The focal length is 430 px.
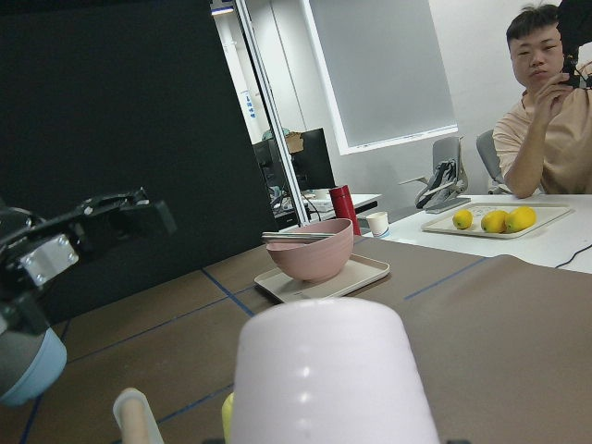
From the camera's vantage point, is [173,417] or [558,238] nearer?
[173,417]

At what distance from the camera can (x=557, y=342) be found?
0.479 meters

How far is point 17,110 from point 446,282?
1178 mm

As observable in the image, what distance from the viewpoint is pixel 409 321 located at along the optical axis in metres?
0.632

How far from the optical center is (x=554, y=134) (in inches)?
54.91

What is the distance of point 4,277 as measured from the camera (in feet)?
0.825

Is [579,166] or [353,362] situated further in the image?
[579,166]

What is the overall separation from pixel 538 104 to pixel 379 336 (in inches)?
54.06

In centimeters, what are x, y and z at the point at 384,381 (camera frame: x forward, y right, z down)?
(11.6, 2.4, 4.4)

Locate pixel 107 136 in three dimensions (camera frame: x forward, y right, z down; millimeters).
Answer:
(1263, -559, -249)

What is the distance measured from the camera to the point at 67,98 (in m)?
1.214

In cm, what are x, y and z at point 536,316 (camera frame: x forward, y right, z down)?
(54.3, 30.5, 12.3)

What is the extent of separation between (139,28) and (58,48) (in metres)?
0.236

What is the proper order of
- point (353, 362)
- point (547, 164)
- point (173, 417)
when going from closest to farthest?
point (353, 362), point (173, 417), point (547, 164)

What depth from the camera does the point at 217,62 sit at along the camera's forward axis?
1406 millimetres

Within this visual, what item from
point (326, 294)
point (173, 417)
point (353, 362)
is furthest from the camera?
point (326, 294)

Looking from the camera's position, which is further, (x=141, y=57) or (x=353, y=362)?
(x=141, y=57)

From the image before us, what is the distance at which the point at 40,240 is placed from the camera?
27.5 cm

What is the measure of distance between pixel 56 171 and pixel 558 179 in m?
1.566

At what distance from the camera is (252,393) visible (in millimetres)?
123

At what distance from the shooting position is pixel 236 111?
143.8 cm

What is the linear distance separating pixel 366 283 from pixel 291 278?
0.227 meters

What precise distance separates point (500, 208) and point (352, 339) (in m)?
1.437
